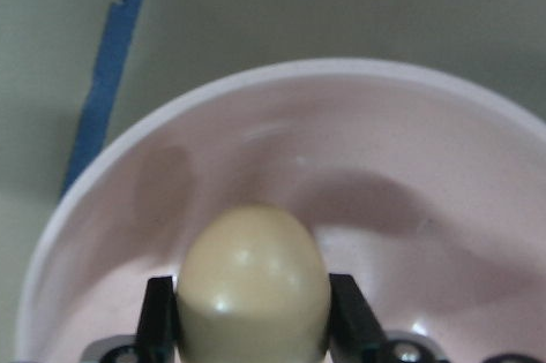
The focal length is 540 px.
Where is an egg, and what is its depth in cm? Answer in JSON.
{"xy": [252, 284], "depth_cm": 13.7}
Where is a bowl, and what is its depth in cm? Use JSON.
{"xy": [431, 190], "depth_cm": 16.7}
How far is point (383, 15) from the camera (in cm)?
17.8
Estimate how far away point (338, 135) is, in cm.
16.6
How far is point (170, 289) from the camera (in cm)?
14.8
